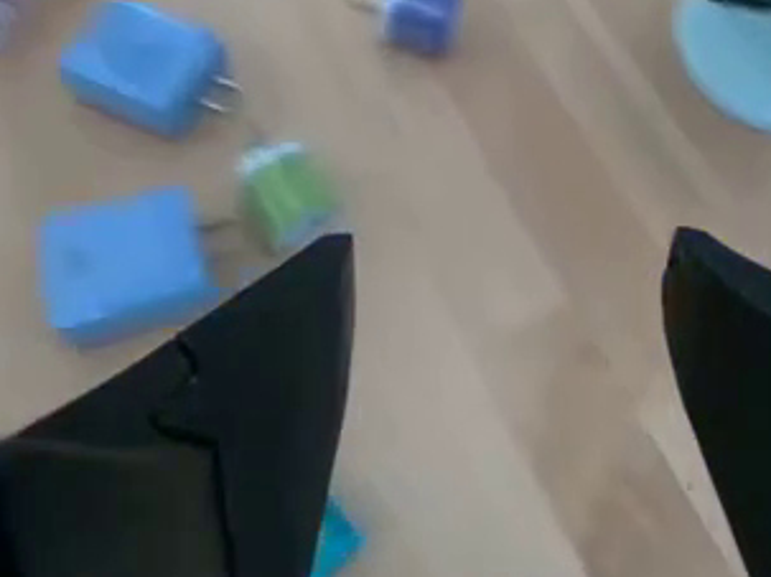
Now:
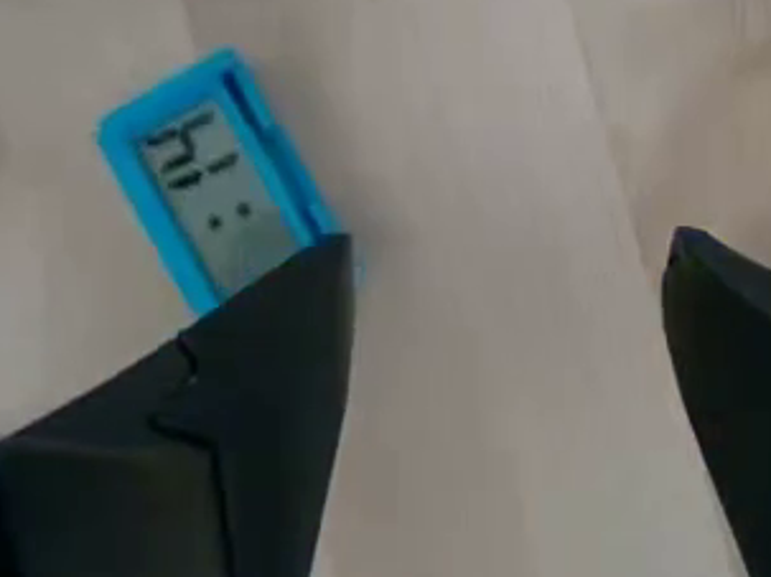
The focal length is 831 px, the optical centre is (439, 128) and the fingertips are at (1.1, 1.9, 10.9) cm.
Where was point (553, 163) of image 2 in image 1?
[475, 444]
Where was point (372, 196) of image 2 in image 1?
[366, 495]
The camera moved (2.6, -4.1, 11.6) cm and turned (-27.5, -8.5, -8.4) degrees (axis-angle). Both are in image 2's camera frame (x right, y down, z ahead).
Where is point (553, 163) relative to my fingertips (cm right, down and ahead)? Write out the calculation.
Match in image 1: (475, 444)
Lens distortion: small
Corrected for the turn = (475, 444) rotated by (27.5, 8.5, 8.4) degrees = (580, 44)
Parallax in y = 44 - 163 = -119 px
Pixels from centre = 44 - 128 = -84 px
Depth = (focal length * move down - pixels from centre * move ahead) / parallax = (831 * (-4.1) - (-84) * 11.6) / (-119) = (-3407.1 - (-974.4)) / (-119) = -2432.7 / (-119) = 20.4 cm
Right of the camera = (x - centre x) * depth / focal length = (553 - 439) * 20.4 / 831 = 2.8 cm
Down from the camera = (y - centre y) * depth / focal length = (163 - 128) * 20.4 / 831 = 0.9 cm
Offset = (right, down, depth) - fingertips = (2.8, 0.9, 20.4) - (1.1, 1.9, 10.9) = (1.7, -1.0, 9.5) cm
Between the fingers? no
